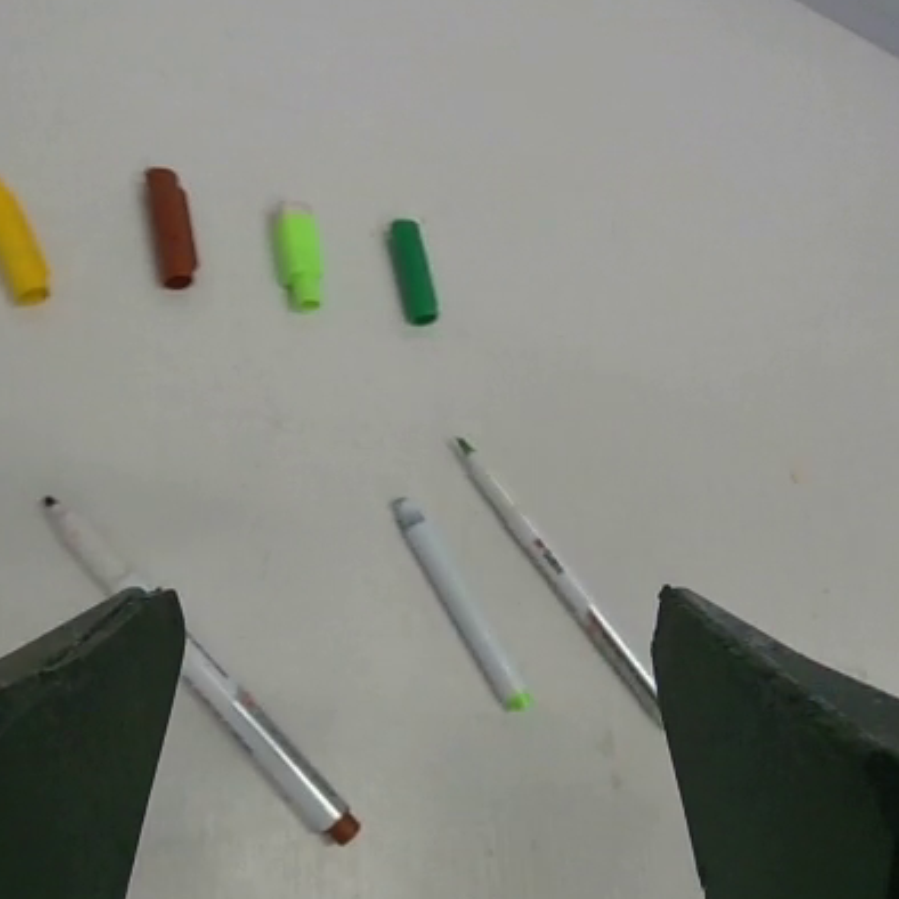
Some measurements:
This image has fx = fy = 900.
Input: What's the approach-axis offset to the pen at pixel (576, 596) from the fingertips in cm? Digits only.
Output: 10.2
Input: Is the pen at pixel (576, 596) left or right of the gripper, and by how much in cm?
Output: right 5.9
